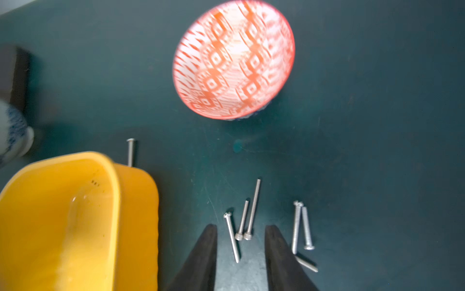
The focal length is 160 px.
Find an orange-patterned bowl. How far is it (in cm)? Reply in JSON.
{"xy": [233, 63], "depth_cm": 19.8}
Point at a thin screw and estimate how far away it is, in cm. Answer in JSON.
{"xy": [228, 214], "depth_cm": 17.1}
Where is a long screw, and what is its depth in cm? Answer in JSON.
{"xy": [309, 246], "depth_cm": 14.9}
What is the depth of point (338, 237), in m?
0.148
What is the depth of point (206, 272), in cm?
6.9
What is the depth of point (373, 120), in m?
0.164
